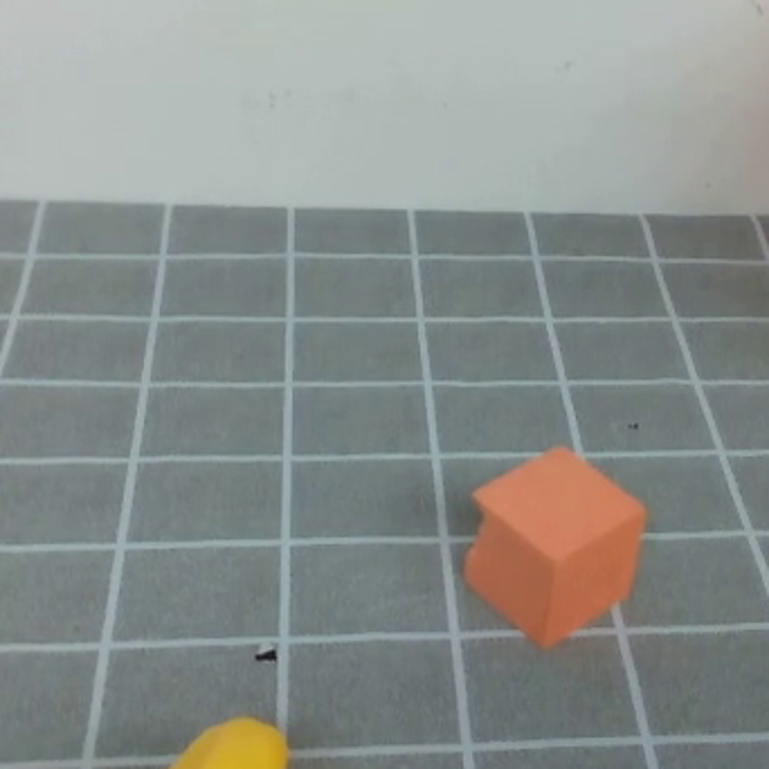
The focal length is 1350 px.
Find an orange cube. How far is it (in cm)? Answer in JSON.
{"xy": [552, 556], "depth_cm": 37.2}
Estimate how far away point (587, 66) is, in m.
0.55
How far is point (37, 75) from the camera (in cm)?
53.5
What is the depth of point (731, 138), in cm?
57.2
